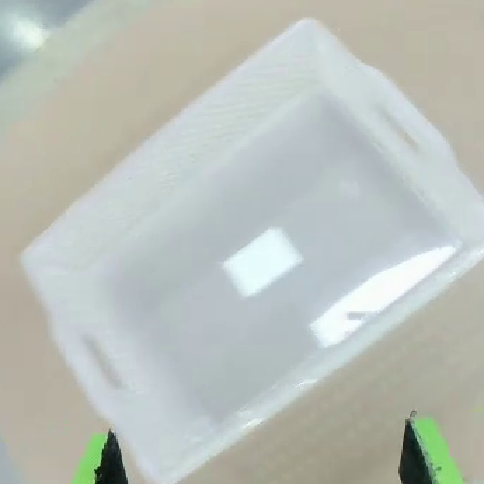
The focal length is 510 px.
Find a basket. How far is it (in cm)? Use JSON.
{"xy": [222, 94], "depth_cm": 35.1}
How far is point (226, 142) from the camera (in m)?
0.408
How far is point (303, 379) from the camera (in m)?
0.358
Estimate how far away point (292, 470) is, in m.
0.385
